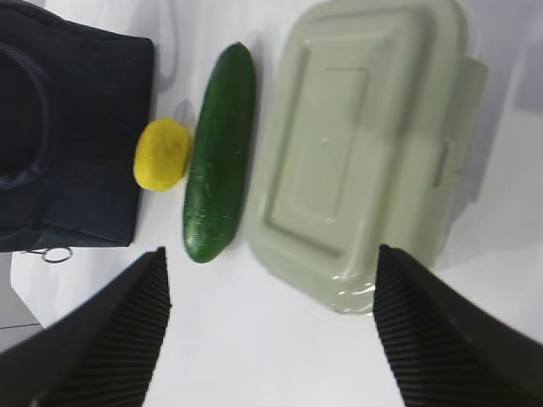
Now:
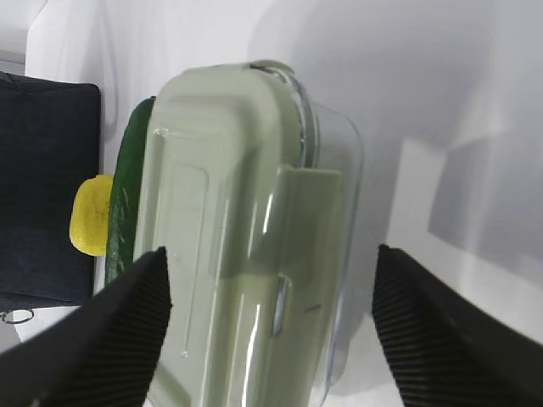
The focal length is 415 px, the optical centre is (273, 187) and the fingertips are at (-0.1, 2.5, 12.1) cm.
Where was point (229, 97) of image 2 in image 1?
[402, 6]
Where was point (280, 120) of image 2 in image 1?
[456, 19]
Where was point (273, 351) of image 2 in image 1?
[431, 199]
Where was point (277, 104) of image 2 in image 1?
[453, 6]
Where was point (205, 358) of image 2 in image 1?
[364, 208]
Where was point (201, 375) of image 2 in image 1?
[357, 227]
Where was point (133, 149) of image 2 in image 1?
[225, 84]
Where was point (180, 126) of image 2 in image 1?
[333, 38]
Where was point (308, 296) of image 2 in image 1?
[457, 161]
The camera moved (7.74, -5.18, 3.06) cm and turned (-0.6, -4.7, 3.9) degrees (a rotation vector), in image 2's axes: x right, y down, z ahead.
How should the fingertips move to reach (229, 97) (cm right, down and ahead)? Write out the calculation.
In image 1: (402, 6)
Lens distortion: small
Corrected for the turn = (402, 6) rotated by (0.6, 4.7, -3.9) degrees = (428, -14)
Parallax in x = 428 - 229 = 199 px
Pixels from centre = 428 - 273 = 155 px
Depth = (focal length · move right - pixels from centre · move ahead) / parallax = (415 · 7.74 - 155 · 3.06) / 199 = (3212.1 - 474.3) / 199 = 2737.8 / 199 = 13.8 cm
Right of the camera = (x - centre x) · depth / focal length = (229 - 273) · 13.8 / 415 = -1.5 cm
Down from the camera = (y - centre y) · depth / focal length = (97 - 187) · 13.8 / 415 = -3.0 cm
From the fingertips = (right, down, depth) - fingertips = (-1.5, -3.0, 13.8) - (-0.1, 2.5, 12.1) = (-1.4, -5.5, 1.7) cm
Between the fingers? no
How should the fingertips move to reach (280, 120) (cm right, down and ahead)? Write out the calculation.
In image 1: (456, 19)
Lens distortion: small
Corrected for the turn = (456, 19) rotated by (0.6, 4.7, -3.9) degrees = (486, -7)
Parallax in x = 486 - 280 = 206 px
Pixels from centre = 486 - 273 = 213 px
Depth = (focal length · move right - pixels from centre · move ahead) / parallax = (415 · 7.74 - 213 · 3.06) / 206 = (3212.1 - 651.78) / 206 = 2560.32 / 206 = 12.4 cm
Right of the camera = (x - centre x) · depth / focal length = (280 - 273) · 12.4 / 415 = 0.2 cm
Down from the camera = (y - centre y) · depth / focal length = (120 - 187) · 12.4 / 415 = -2.0 cm
From the fingertips = (right, down, depth) - fingertips = (0.2, -2.0, 12.4) - (-0.1, 2.5, 12.1) = (0.3, -4.5, 0.3) cm
Between the fingers? no
